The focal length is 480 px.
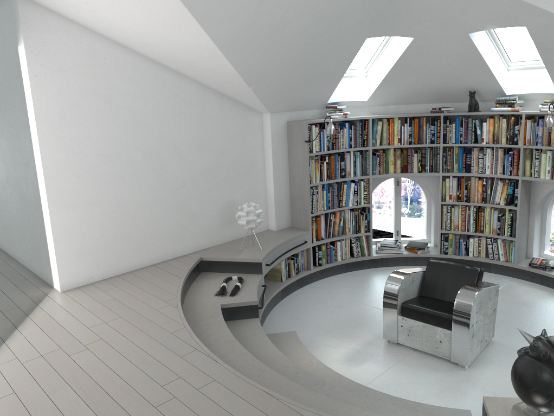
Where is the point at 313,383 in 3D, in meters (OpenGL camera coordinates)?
(0.26, -1.26, -3.50)

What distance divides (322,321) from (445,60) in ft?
10.7

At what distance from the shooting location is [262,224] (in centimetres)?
611

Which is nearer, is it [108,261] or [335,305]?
[108,261]

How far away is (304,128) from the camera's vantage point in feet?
18.9

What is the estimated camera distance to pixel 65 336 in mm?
3637

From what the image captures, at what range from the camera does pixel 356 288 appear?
5.96 meters

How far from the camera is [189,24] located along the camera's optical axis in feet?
11.8

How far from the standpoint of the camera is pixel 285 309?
548 centimetres

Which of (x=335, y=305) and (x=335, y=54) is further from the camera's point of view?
(x=335, y=305)

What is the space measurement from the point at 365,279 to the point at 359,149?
5.48 ft

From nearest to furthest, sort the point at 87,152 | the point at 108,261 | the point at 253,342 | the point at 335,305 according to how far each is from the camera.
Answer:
the point at 253,342 < the point at 87,152 < the point at 108,261 < the point at 335,305

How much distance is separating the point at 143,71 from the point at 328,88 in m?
2.20

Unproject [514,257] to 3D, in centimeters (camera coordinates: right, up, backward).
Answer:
(296, -61, -602)

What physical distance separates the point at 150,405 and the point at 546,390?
215cm

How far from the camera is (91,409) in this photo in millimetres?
2778

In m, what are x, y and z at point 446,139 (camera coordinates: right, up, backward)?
(2.20, 0.88, -6.18)

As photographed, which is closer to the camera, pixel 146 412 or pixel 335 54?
pixel 146 412

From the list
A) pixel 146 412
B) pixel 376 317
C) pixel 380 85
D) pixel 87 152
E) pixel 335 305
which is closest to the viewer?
pixel 146 412

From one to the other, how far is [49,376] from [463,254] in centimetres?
514

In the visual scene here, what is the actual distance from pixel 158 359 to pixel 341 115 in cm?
389

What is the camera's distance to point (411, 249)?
664cm

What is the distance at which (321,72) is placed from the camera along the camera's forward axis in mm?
5308
